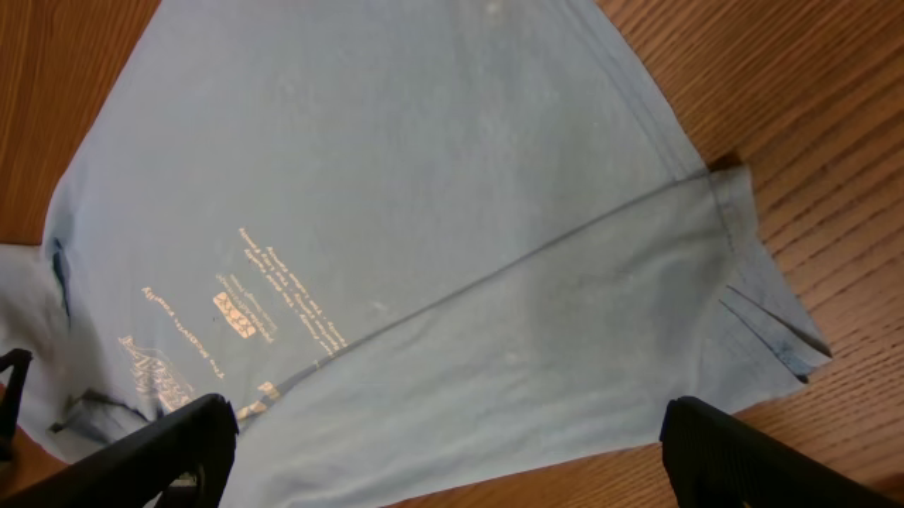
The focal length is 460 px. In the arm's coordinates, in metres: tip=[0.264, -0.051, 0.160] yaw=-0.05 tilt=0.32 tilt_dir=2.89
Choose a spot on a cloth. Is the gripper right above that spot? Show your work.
Cloth: pixel (400, 234)
Going straight down, the gripper lands at: (549, 209)
Error right in the image ≈ -0.088 m
Error up in the image ≈ -0.024 m
Image right, in the arm's axes = (cos(yaw), sin(yaw)) = (cos(-0.05), sin(-0.05)) = (0.999, -0.050)
Image up, in the arm's axes = (-sin(yaw), cos(yaw)) = (0.050, 0.999)
Move = error right × image right + error up × image up = -0.088 × (0.999, -0.050) + (-0.024) × (0.050, 0.999) = (-0.089, -0.020) m
New position = tip + move = (0.264, -0.051) + (-0.089, -0.020) = (0.175, -0.071) m
Length of the move = √((-0.089)² + (-0.020)²) = 0.091 m
Lined up (within 0.02 m)? 0.091 ≥ 0.02, so no
